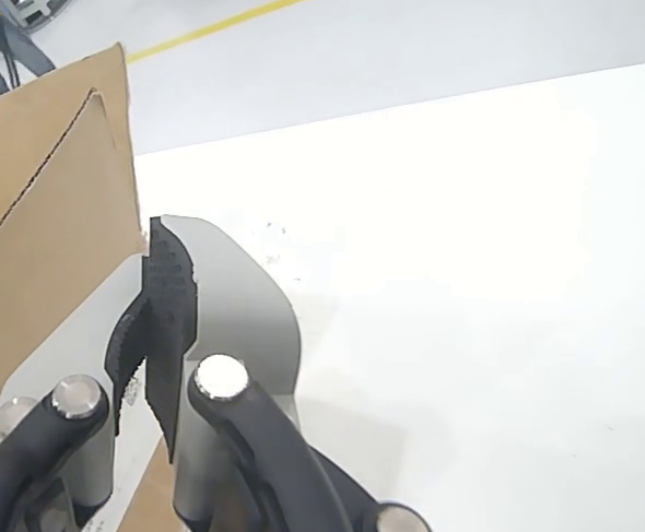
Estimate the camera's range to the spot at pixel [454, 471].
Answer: That's 327 mm.
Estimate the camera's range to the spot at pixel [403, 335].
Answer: That's 393 mm.
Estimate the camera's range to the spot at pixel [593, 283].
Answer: That's 373 mm.
